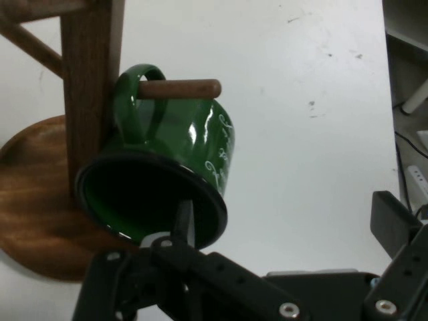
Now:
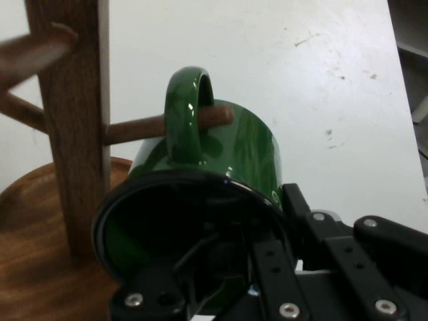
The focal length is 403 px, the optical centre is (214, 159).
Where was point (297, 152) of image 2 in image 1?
[281, 118]
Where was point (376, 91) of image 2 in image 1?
[359, 70]
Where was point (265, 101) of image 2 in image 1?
[254, 71]
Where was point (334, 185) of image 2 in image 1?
[311, 150]
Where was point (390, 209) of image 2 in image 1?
[360, 175]
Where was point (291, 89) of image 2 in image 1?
[280, 61]
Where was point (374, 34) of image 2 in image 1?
[364, 17]
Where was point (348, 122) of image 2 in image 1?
[330, 96]
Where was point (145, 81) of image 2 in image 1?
[144, 44]
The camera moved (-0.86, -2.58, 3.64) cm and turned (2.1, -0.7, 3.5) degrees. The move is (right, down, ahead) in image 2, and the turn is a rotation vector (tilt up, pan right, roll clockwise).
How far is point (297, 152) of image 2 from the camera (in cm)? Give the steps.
Same point in image 1: (281, 118)
Lens distortion: small
With the camera's turn undone = (281, 118) rotated by (-2.1, 0.7, -3.5) degrees = (284, 129)
Disparity in y = 129 - 152 = -23 px
Pixels from centre = 129 - 159 = -30 px
Depth = (focal length · move down - pixels from centre · move ahead) / disparity = (403 · (-2.58) - (-30) · 3.64) / (-23) = (-1039.74 - (-109.2)) / (-23) = -930.54 / (-23) = 40.5 cm
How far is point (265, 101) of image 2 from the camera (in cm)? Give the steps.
Same point in image 1: (254, 71)
Lens distortion: small
With the camera's turn undone = (254, 71) rotated by (-2.1, 0.7, -3.5) degrees = (254, 84)
Disparity in y = 84 - 101 = -17 px
Pixels from centre = 84 - 159 = -75 px
Depth = (focal length · move down - pixels from centre · move ahead) / disparity = (403 · (-2.58) - (-75) · 3.64) / (-17) = (-1039.74 - (-273)) / (-17) = -766.74 / (-17) = 45.1 cm
